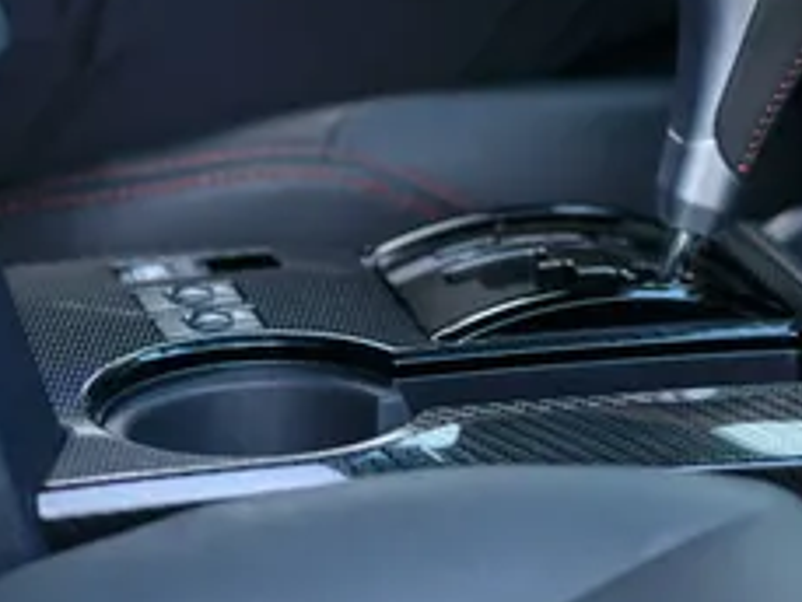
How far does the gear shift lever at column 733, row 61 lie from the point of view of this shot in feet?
4.7 feet
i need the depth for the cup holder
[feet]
4.6 feet
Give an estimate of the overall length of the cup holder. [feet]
0.3 feet
